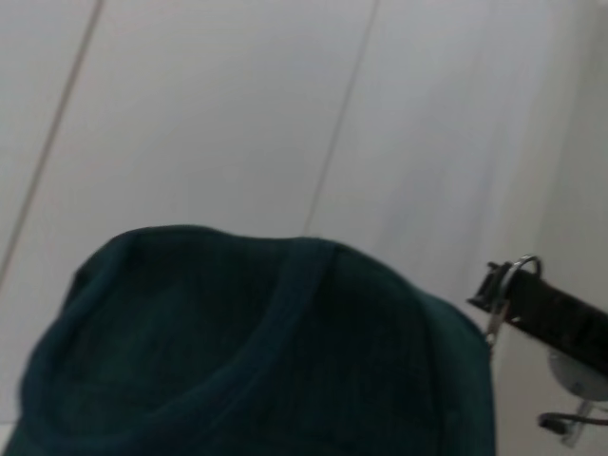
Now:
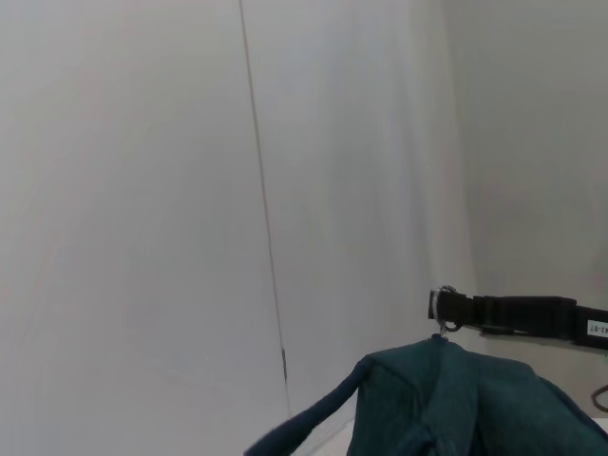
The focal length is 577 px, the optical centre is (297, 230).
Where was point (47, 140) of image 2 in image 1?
[166, 37]
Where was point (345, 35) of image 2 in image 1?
[455, 80]
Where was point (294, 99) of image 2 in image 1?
[383, 109]
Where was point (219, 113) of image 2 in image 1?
[311, 87]
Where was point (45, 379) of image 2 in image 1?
[85, 210]
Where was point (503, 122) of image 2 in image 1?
[583, 229]
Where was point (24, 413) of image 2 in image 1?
[59, 225]
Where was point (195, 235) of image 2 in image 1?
[248, 171]
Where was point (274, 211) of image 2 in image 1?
[324, 190]
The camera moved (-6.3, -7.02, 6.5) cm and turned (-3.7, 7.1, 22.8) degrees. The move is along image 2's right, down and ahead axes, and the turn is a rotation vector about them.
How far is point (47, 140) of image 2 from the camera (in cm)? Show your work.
In image 1: (166, 37)
Lens distortion: small
Corrected for the turn = (166, 37) rotated by (3.7, -7.1, -22.8) degrees = (9, 71)
Shift in y = 71 − 140 = -69 px
Pixels from centre = 71 − 230 = -159 px
Depth = (focal length × move down − pixels from centre × move ahead) / shift = (577 × (-7.02) − (-159) × 6.5) / (-69) = (-4050.54 − (-1033.5)) / (-69) = -3017.04 / (-69) = 43.7 cm
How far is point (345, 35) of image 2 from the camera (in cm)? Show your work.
In image 1: (455, 80)
Lens distortion: small
Corrected for the turn = (455, 80) rotated by (3.7, -7.1, -22.8) degrees = (307, 8)
Shift in x = 307 − 345 = -38 px
Pixels from centre = 307 − 297 = 10 px
Depth = (focal length × move right − pixels from centre × move ahead) / shift = (577 × (-6.3) − 10 × 6.5) / (-38) = (-3635.1 − 65) / (-38) = -3700.1 / (-38) = 97.4 cm
